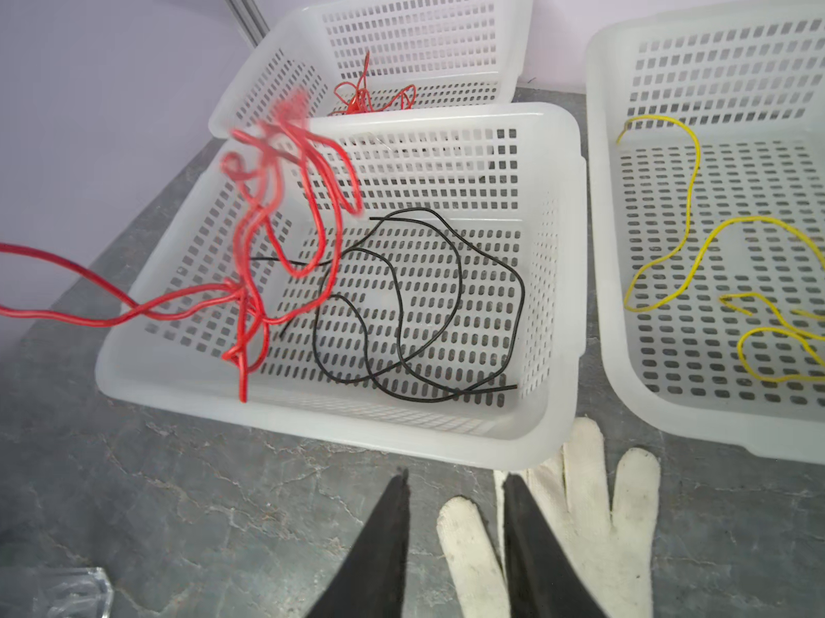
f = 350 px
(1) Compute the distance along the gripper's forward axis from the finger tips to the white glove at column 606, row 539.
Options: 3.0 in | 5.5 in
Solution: 3.0 in
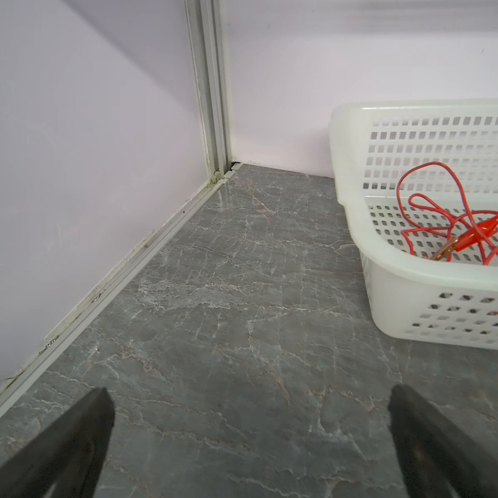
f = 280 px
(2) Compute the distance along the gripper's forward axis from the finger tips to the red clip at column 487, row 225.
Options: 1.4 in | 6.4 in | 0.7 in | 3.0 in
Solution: 6.4 in
